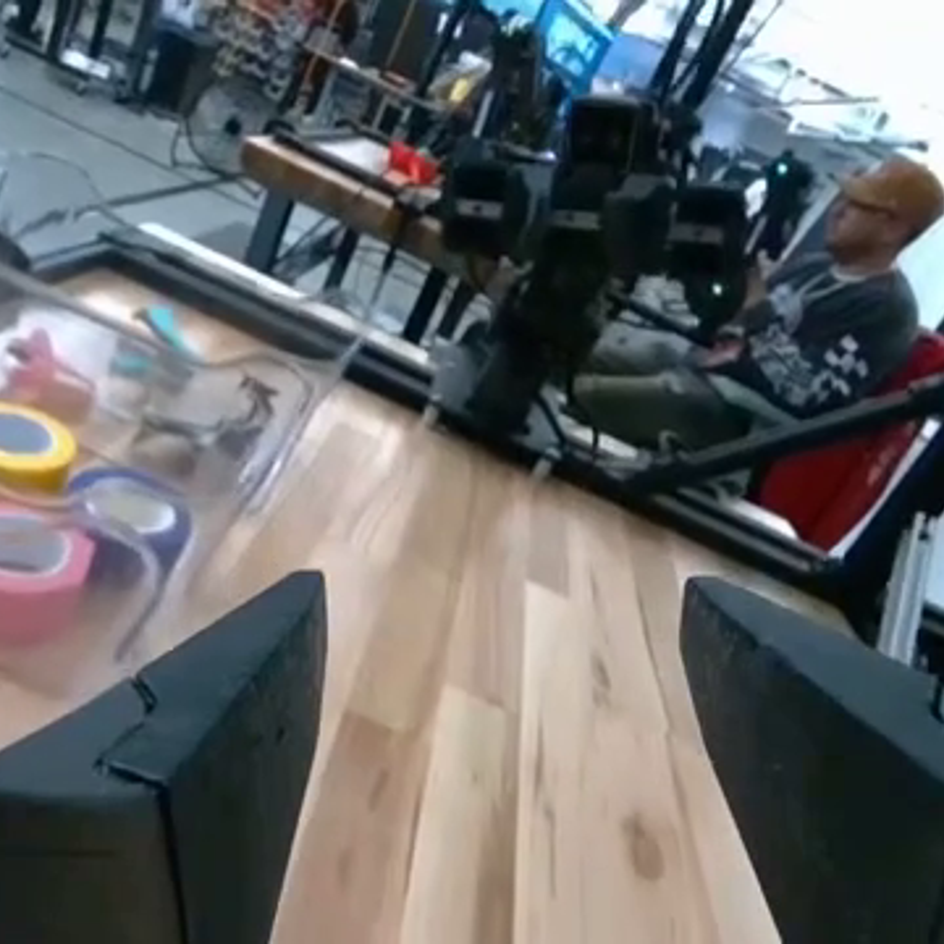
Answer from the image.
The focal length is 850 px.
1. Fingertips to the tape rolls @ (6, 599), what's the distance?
Approx. 28.4 cm.
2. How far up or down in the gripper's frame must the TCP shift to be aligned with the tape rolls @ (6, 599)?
10.1 cm down.
